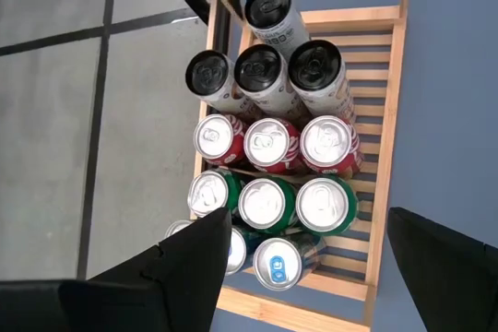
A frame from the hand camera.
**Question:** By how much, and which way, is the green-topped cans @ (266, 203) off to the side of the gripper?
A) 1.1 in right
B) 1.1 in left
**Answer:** B)

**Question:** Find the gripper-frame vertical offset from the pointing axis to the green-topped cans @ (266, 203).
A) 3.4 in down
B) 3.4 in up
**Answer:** A)

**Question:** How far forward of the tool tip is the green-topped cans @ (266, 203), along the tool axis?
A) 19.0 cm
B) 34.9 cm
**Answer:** A)

